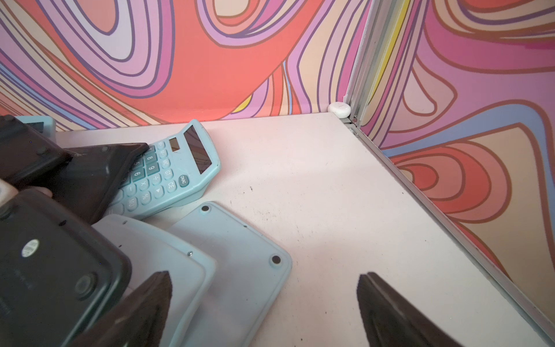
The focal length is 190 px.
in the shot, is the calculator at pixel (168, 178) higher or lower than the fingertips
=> higher
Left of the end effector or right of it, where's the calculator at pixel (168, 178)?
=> left
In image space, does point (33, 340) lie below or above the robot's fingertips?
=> below
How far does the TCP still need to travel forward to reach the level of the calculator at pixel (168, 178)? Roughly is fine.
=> 6 in
